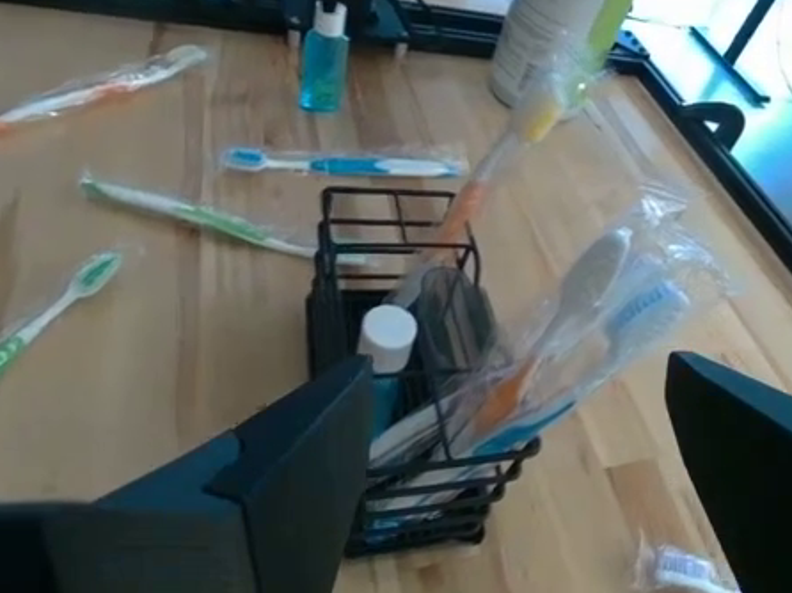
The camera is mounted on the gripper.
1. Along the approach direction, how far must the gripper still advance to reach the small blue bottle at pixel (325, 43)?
39.3 cm
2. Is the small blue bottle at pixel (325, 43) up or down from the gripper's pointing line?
up
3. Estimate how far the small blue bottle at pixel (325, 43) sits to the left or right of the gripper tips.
13.1 cm left
